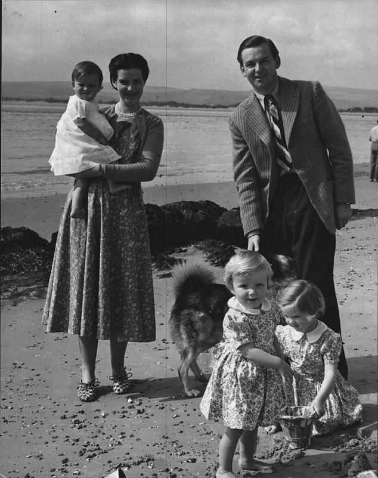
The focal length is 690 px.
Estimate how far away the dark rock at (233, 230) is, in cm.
383.8
